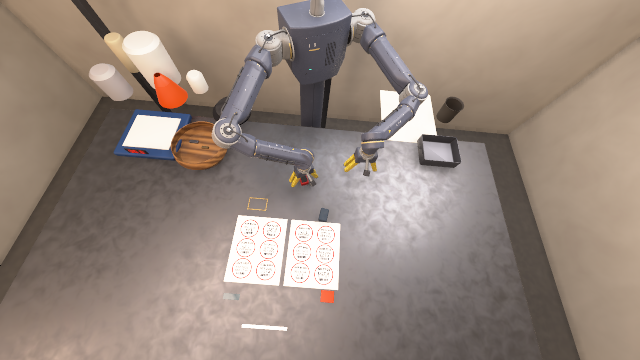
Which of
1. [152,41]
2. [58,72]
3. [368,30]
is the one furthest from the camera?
[58,72]

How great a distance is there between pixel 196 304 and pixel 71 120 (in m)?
2.353

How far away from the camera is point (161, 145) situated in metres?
1.318

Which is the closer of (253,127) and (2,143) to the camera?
(253,127)

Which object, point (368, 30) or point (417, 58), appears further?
point (417, 58)

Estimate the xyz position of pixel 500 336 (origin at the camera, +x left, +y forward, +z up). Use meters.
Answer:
(-0.826, 1.064, -0.716)

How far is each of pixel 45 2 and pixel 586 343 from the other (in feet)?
14.851

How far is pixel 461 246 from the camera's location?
4.014 feet

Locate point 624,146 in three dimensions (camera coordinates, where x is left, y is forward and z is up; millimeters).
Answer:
(-2058, 1571, 226)

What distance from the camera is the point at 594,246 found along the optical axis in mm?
1688

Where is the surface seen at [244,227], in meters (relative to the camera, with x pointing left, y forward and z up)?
(0.388, 1.196, -0.244)

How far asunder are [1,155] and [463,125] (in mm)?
3942

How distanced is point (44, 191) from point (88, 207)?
4.645ft

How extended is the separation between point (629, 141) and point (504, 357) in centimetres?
170.3

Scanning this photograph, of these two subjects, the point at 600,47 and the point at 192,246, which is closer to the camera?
the point at 192,246

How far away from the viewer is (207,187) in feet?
4.186

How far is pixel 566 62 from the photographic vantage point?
68.61 inches

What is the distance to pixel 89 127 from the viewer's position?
227.9cm

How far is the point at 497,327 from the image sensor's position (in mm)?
1078

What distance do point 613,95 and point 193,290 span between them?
116.11 inches

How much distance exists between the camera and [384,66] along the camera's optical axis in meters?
1.082

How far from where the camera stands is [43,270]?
1066mm

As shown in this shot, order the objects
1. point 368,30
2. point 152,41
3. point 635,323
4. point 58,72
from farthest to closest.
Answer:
point 58,72 > point 635,323 > point 152,41 > point 368,30
